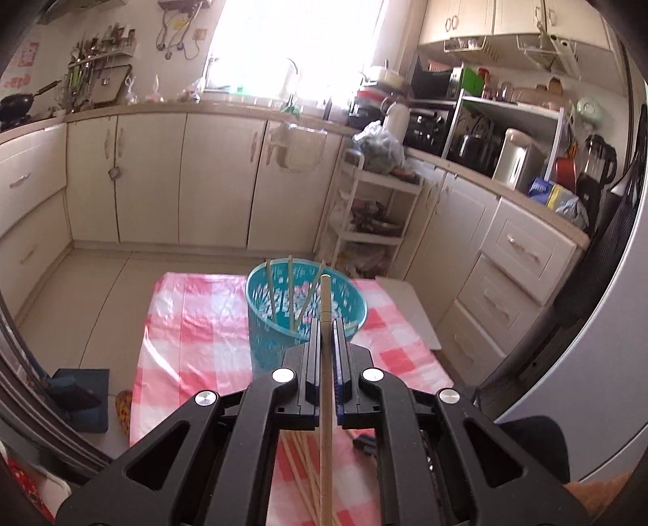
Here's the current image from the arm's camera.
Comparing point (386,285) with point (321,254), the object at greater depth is point (321,254).
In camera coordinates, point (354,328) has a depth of 234 millimetres.
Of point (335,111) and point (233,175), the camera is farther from point (335,111).
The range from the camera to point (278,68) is 1266 millimetres.
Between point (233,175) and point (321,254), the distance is 573 millimetres.
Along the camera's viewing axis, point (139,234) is 1050 millimetres out.
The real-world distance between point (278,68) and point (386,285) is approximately 1516 millimetres.
